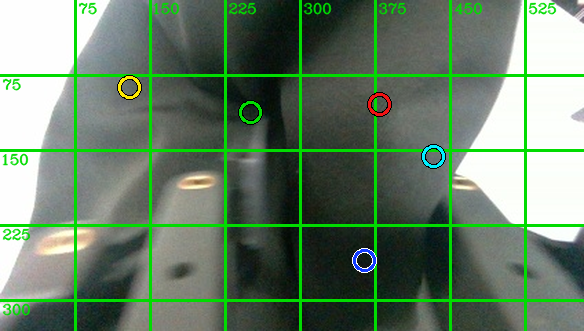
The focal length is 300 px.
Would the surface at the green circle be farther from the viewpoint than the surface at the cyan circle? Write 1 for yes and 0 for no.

1

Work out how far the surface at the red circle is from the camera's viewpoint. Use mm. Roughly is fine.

Approximately 70 millimetres

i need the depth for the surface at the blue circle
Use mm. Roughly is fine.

Approximately 78 millimetres

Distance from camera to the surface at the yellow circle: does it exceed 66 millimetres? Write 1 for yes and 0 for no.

1

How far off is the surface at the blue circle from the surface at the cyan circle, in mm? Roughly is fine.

Approximately 31 millimetres

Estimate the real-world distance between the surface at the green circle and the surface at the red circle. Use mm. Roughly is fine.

Approximately 58 millimetres

